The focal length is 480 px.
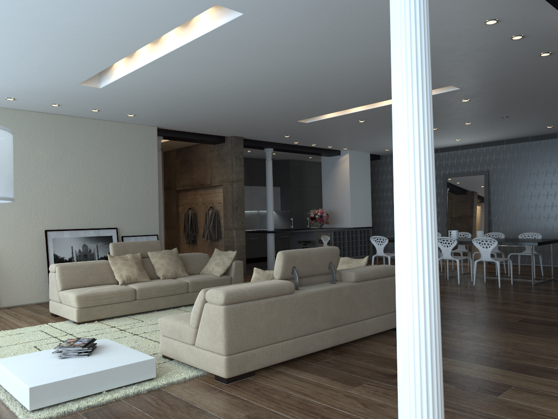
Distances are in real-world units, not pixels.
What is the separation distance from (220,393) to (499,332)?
122 inches

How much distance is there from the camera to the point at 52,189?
771 centimetres

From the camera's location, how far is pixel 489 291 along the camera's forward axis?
767 cm

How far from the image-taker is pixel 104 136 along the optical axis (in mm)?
8325

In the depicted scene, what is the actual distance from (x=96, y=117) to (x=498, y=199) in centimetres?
929

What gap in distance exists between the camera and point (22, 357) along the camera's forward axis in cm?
381

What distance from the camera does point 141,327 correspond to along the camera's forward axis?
5.55 metres

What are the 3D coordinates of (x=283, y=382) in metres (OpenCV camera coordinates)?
(0.03, 1.30, 3.63)

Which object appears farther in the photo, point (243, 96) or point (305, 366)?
point (243, 96)

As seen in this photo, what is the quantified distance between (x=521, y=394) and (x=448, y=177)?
10042 millimetres

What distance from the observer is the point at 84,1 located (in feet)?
12.7

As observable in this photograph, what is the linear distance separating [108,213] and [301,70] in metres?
4.44

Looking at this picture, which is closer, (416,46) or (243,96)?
(416,46)

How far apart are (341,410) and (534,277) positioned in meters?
7.35

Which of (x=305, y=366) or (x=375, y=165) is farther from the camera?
(x=375, y=165)

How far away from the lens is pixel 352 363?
4063mm

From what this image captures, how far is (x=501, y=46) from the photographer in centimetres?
511

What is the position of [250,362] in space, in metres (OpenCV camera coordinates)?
(-0.22, 1.19, 3.75)

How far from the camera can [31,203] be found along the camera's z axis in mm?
7495

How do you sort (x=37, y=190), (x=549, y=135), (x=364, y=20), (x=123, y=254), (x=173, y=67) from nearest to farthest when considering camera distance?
(x=364, y=20) < (x=173, y=67) < (x=123, y=254) < (x=37, y=190) < (x=549, y=135)

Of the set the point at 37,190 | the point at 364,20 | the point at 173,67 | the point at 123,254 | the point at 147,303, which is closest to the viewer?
the point at 364,20

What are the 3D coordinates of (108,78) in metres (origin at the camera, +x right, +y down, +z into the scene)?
(-2.18, -1.67, 6.17)

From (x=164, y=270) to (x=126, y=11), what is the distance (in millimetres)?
3926
